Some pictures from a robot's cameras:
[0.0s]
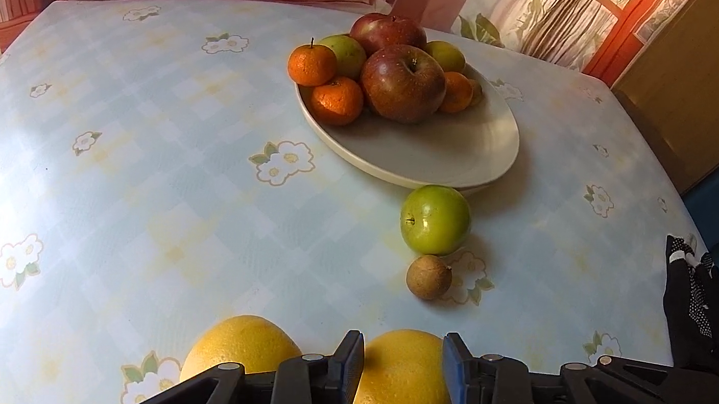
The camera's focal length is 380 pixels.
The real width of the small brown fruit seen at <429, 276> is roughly 2.7 centimeters.
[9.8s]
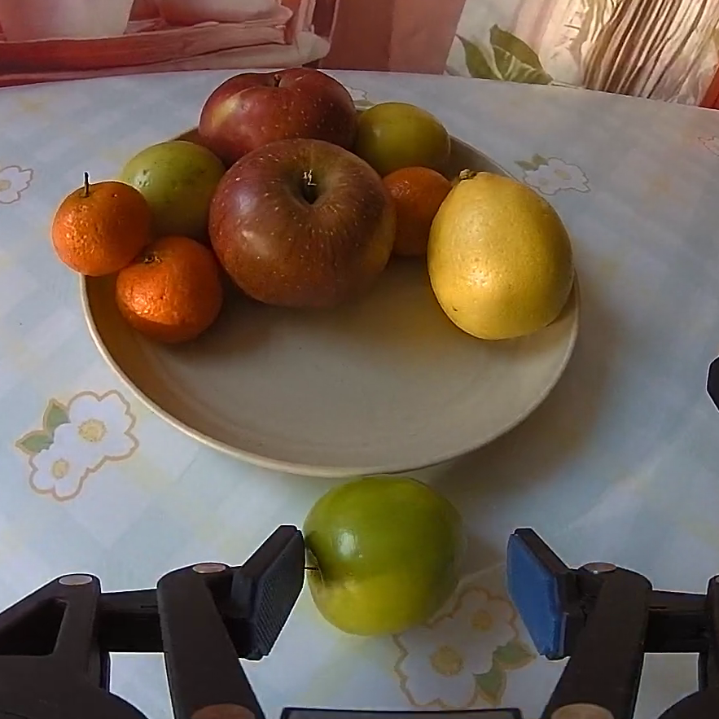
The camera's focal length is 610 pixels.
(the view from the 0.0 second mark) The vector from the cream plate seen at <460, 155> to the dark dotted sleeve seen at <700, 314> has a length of 29.7 centimeters.
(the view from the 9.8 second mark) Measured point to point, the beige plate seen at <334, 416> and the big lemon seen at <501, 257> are 8.1 centimeters apart.
